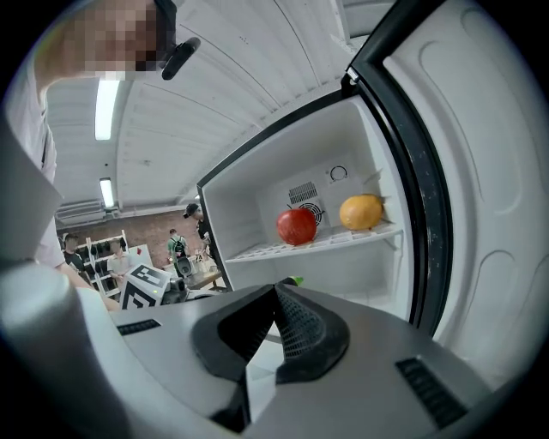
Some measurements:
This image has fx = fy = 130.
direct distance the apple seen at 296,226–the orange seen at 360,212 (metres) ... 0.108
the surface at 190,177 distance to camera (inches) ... 120.3
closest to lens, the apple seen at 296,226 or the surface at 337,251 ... apple seen at 296,226
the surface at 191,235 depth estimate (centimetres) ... 406.4
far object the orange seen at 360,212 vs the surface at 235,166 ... surface at 235,166
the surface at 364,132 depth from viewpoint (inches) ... 5.9
